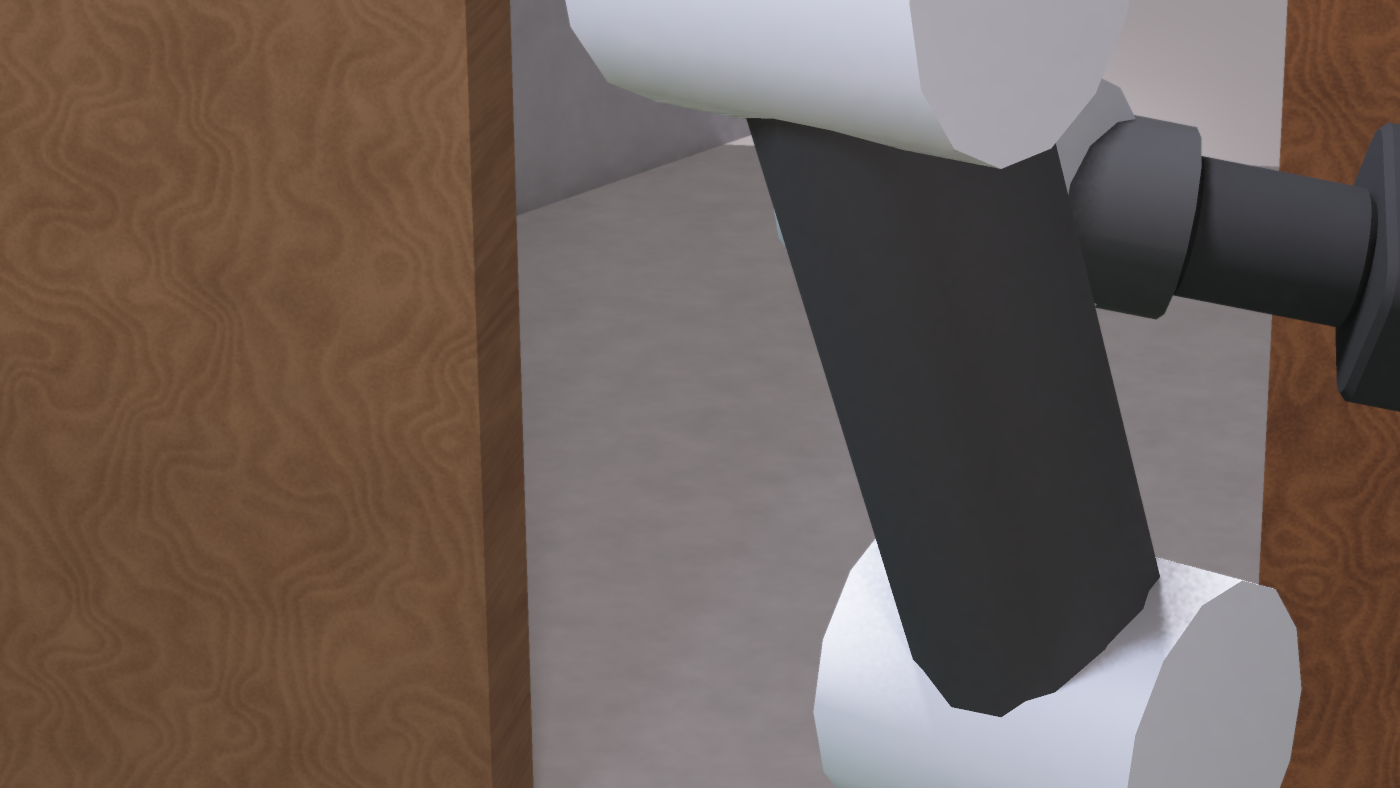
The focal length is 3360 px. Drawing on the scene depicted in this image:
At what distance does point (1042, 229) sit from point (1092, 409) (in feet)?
0.165

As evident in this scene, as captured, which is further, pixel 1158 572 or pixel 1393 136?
pixel 1393 136

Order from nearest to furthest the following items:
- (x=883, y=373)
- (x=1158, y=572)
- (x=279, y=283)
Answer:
(x=883, y=373)
(x=1158, y=572)
(x=279, y=283)

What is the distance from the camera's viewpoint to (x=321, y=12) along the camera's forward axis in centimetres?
246.2

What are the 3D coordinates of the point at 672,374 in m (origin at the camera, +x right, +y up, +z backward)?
(-0.033, 0.023, -3.970)

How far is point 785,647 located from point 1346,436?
773 mm

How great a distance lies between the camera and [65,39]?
2.506 metres

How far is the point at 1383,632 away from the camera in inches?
104.45

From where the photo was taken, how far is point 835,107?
64.6 cm

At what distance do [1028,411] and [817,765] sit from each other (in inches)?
90.17

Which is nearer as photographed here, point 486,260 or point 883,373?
point 883,373

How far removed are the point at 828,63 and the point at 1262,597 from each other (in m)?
0.208

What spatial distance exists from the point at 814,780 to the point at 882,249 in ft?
7.539

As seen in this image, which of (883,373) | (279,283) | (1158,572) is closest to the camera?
(883,373)

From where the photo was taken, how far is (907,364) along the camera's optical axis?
27.53 inches

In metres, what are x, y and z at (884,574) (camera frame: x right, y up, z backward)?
(0.043, -0.043, -0.791)

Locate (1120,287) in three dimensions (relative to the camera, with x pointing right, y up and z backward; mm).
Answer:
(129, 33, -1031)

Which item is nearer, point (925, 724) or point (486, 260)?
point (925, 724)

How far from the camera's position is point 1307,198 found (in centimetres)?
103.4

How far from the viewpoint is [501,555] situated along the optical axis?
2640 mm

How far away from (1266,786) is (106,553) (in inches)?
76.49

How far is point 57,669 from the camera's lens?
268.9cm

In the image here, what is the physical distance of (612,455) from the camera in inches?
146.28
